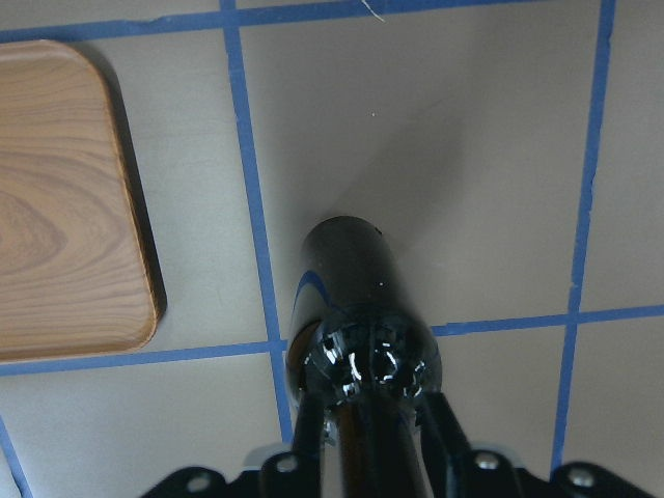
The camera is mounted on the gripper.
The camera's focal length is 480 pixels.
is the point seen at x=347, y=269 nearer to camera compared to the tray seen at x=63, y=206
Answer:
Yes.
Roughly how far is the point seen at x=347, y=269 from the spot at pixel x=434, y=225 in the actual scene in inches? Roughly is fine. Answer in a sentence.
Answer:
A straight line from the point seen at x=347, y=269 to the spot at pixel x=434, y=225 would be 5 inches long.
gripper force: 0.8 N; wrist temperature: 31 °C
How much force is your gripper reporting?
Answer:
My gripper is reporting a force of 0.8 N.
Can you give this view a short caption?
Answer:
Gripper over a dark, shiny object
Which one is less deep in the scene, the spot at pixel x=447, y=438 or the spot at pixel x=434, y=225? Answer in a sentence.
Answer:
Out of the spot at pixel x=447, y=438 and the spot at pixel x=434, y=225, closest to the camera is the spot at pixel x=447, y=438.
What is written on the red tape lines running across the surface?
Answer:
The tape lines are blue, not red, and I can't see any writing on them.
Who is nearer to the camera, the spot at pixel x=243, y=213 or the spot at pixel x=223, y=452? Answer in a sentence.
Answer:
Checking the spot at pixel x=243, y=213 against the spot at pixel x=223, y=452, the one with less depth is the spot at pixel x=243, y=213.
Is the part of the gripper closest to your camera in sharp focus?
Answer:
No, it's blurry.
